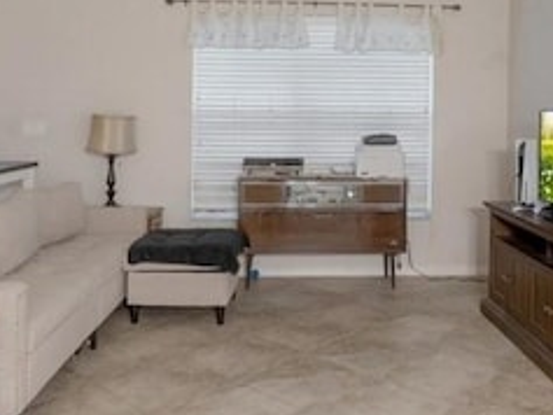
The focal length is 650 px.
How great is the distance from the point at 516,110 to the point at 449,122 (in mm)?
518

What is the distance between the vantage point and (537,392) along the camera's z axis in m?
2.99

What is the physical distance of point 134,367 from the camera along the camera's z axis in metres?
3.37

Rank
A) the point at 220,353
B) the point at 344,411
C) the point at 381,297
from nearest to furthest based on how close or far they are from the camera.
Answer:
the point at 344,411, the point at 220,353, the point at 381,297

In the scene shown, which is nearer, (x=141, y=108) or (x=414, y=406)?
(x=414, y=406)

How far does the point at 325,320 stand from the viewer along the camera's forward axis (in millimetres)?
4086

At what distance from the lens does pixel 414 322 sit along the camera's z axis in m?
4.02

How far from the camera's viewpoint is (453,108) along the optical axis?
4.96m

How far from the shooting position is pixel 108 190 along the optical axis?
491 centimetres

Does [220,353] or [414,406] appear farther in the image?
[220,353]

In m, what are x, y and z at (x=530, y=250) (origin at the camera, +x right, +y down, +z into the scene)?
(1.43, 0.23, 3.61)

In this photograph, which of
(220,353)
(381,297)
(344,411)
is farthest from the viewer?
(381,297)

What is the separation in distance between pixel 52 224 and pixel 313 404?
206cm

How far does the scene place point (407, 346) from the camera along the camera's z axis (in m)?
3.62

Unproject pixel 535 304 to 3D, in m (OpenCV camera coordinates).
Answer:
(1.35, 0.48, 3.37)

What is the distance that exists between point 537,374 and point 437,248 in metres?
2.01

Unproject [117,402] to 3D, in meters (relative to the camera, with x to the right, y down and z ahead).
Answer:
(-0.67, 0.81, 2.98)

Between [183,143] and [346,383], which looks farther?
[183,143]

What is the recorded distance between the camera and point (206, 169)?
5.05 metres

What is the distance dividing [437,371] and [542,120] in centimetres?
152

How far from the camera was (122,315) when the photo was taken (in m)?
4.18

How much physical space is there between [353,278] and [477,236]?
104 centimetres

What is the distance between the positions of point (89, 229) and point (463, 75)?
2.98 metres
